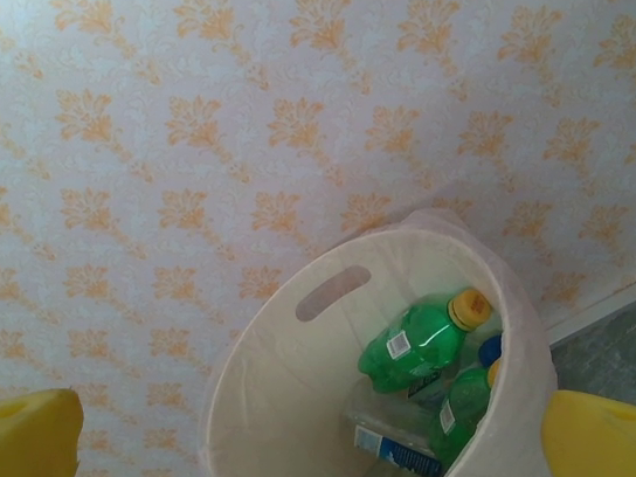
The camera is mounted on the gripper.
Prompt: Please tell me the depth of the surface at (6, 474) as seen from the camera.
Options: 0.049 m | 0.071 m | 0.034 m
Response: 0.071 m

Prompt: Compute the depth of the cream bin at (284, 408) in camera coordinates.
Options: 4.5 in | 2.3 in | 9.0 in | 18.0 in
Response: 18.0 in

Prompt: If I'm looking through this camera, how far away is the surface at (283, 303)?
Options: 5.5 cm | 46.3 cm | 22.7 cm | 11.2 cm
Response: 46.3 cm

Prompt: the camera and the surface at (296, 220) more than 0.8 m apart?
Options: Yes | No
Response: No

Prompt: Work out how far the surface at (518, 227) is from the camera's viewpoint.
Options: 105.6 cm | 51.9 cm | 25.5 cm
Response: 51.9 cm

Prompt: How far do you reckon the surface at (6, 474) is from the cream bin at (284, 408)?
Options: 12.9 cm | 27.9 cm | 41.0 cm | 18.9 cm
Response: 41.0 cm

